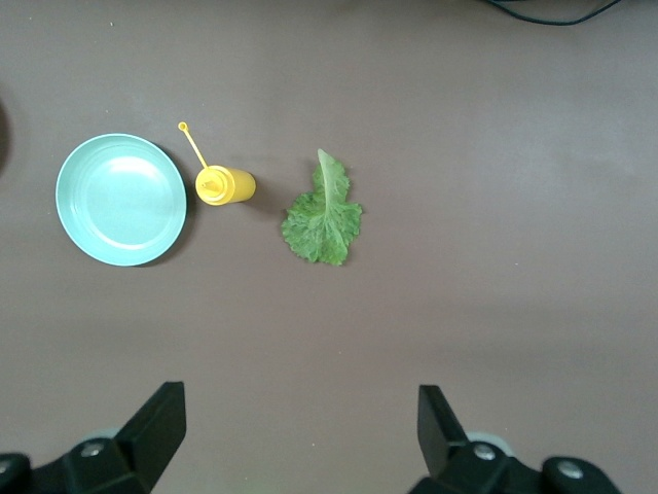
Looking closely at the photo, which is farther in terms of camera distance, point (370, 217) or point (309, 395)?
point (309, 395)

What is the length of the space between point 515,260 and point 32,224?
2.525ft

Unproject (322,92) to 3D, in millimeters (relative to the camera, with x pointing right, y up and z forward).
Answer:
(-14, 235, 596)

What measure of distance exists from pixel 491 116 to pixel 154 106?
0.51m

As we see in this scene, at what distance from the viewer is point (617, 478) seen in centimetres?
67.7

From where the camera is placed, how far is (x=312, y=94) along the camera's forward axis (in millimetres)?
596

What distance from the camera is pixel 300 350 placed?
65.1 cm

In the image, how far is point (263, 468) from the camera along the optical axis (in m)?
0.68

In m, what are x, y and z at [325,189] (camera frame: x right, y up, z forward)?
(-0.009, 0.086, 0.584)

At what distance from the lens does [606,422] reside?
26.10 inches

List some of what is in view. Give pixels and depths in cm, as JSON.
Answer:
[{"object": "yellow squeeze bottle", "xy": [227, 185], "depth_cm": 46.9}, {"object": "mint-green plate", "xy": [122, 200], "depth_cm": 61.3}, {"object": "green lettuce leaf", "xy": [324, 216], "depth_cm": 60.2}]

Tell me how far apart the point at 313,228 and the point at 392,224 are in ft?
0.41

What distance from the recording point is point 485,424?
666mm

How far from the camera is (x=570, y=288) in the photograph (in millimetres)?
633

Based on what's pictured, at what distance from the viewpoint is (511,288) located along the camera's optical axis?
63.3cm

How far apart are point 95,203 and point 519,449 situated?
0.80m

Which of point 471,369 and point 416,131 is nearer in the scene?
point 416,131
